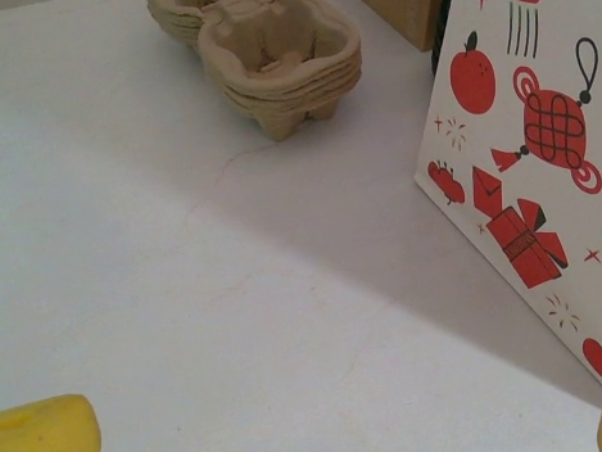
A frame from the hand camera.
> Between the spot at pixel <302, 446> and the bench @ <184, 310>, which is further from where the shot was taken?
the bench @ <184, 310>
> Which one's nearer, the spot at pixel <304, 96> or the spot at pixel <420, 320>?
the spot at pixel <420, 320>
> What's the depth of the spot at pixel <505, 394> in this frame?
270 millimetres
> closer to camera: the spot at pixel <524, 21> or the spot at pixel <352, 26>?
the spot at pixel <524, 21>
